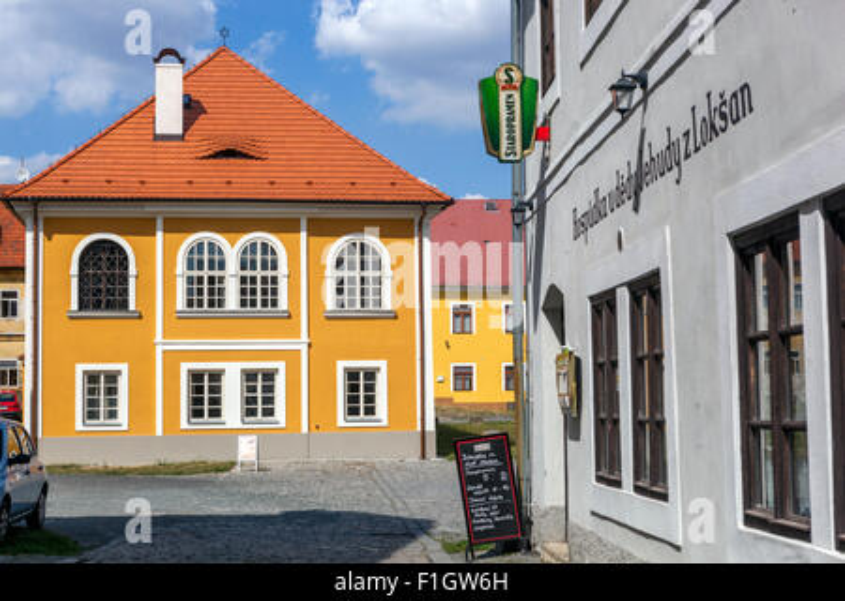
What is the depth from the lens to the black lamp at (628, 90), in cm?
894.1
